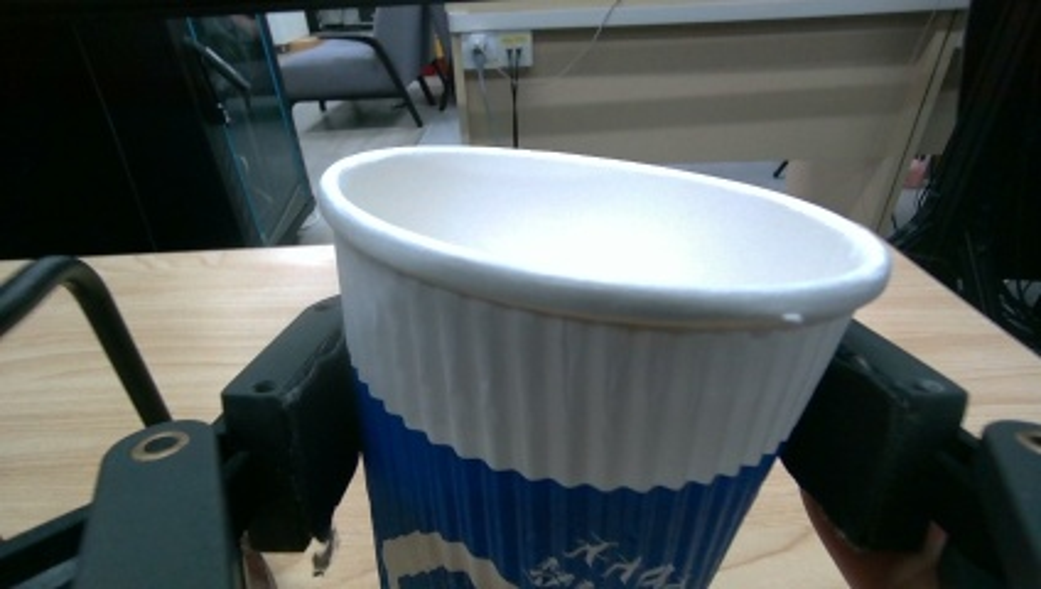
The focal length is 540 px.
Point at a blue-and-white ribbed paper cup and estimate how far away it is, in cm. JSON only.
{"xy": [602, 303], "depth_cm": 4.7}
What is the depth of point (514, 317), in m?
0.049
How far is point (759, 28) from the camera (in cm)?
131.6
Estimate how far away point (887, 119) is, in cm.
144.8
